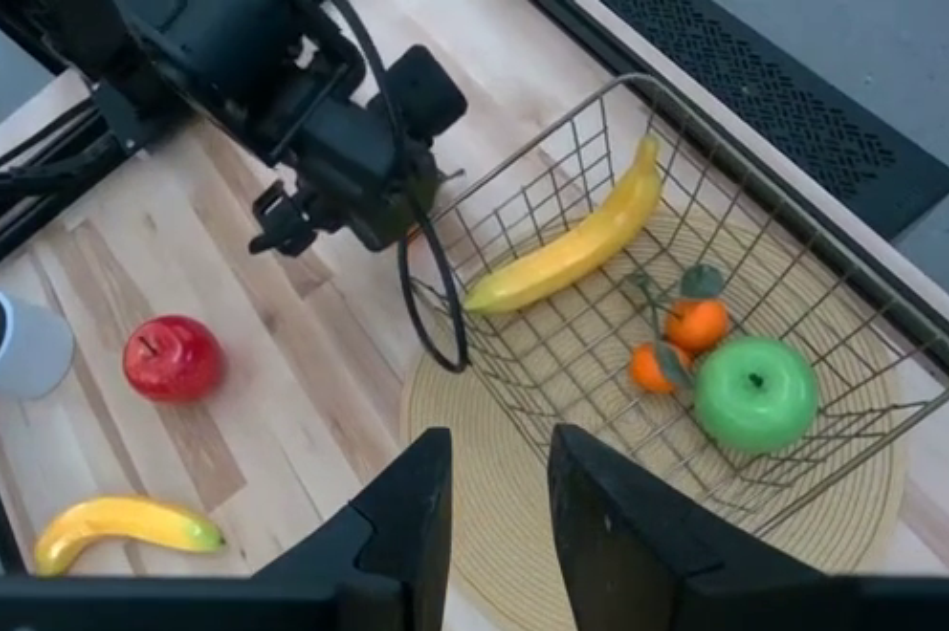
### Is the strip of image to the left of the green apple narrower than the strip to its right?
no

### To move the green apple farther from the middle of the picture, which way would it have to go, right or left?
right

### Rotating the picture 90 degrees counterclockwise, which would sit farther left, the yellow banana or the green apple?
the yellow banana

